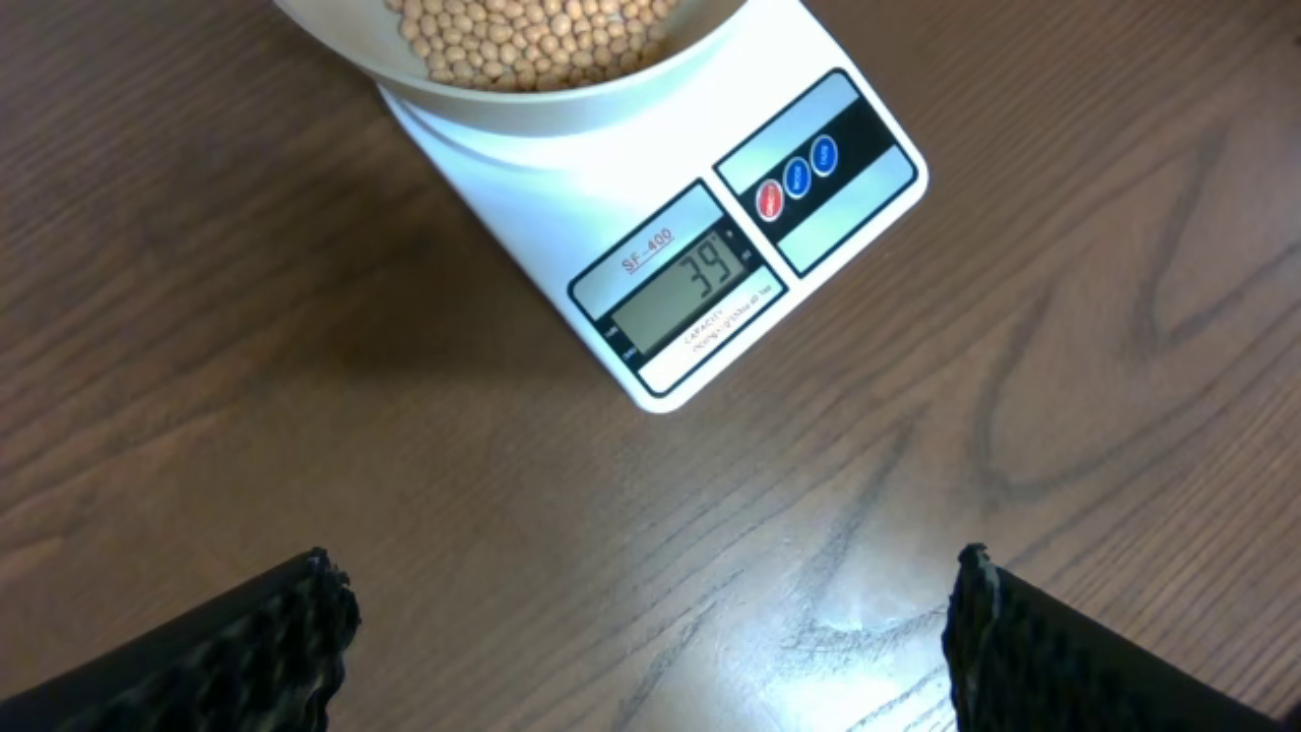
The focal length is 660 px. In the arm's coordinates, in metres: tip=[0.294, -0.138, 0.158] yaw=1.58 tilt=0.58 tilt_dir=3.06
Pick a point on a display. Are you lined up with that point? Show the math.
Display: pixel (694, 281)
Where the gripper would land: (626, 504)
Offset right in the image ≈ 0.024 m
Offset up in the image ≈ 0.085 m
Image right, in the arm's axes = (cos(yaw), sin(yaw)) = (cos(1.58), sin(1.58)) = (-0.009, 1.000)
Image up, in the arm's axes = (-sin(yaw), cos(yaw)) = (-1.000, -0.009)
Move = offset right * image right + offset up * image up = 0.024 * (-0.009, 1.000) + 0.085 * (-1.000, -0.009) = (-0.085, 0.023) m
New position = tip + move = (0.294, -0.138) + (-0.085, 0.023) = (0.209, -0.115) m
Length of the move = sqrt((-0.085)^2 + 0.023^2) = 0.088 m
Lined up (within 0.02 m)? 0.088 >= 0.02, so no
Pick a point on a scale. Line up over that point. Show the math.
Scale: pixel (679, 220)
Where the gripper would land: (626, 504)
Offset right in the image ≈ 0.018 m
Offset up in the image ≈ 0.108 m
Image right, in the arm's axes = (cos(yaw), sin(yaw)) = (cos(1.58), sin(1.58)) = (-0.009, 1.000)
Image up, in the arm's axes = (-sin(yaw), cos(yaw)) = (-1.000, -0.009)
Move = offset right * image right + offset up * image up = 0.018 * (-0.009, 1.000) + 0.108 * (-1.000, -0.009) = (-0.108, 0.017) m
New position = tip + move = (0.294, -0.138) + (-0.108, 0.017) = (0.186, -0.121) m
Length of the move = sqrt((-0.108)^2 + 0.017^2) = 0.109 m
Lined up before moving (within 0.02 m)? 0.109 >= 0.02, so no
